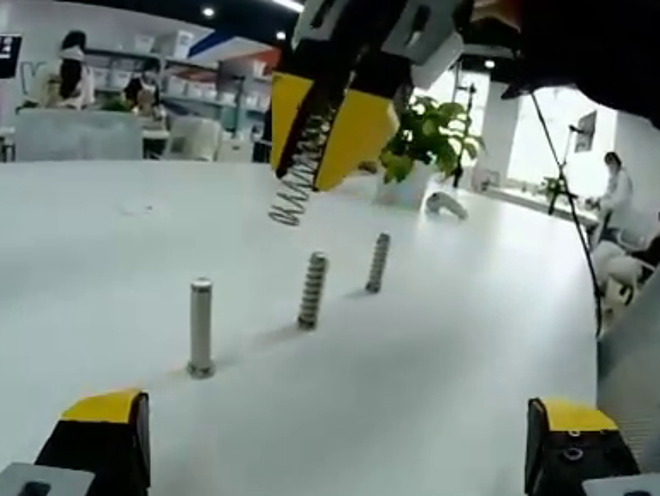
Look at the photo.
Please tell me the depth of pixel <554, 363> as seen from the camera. As far as I can tell, pixel <554, 363> is 25.7 centimeters from the camera.
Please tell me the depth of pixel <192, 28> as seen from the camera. As far as I can tell, pixel <192, 28> is 382.9 centimeters from the camera.
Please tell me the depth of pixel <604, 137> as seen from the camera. As far as I can tell, pixel <604, 137> is 336.3 centimeters from the camera.
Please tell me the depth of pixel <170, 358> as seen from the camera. As far as I can tell, pixel <170, 358> is 20.1 centimeters from the camera.
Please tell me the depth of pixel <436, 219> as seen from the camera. As far as I can tell, pixel <436, 219> is 84.7 centimeters from the camera.
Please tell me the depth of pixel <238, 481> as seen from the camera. As far as I can tell, pixel <238, 481> is 12.9 centimeters from the camera.
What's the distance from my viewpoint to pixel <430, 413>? The scene depth at pixel <430, 413> is 19.3 centimeters.
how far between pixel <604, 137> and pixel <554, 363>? The straight-line distance between pixel <604, 137> and pixel <554, 363> is 465.9 centimeters.
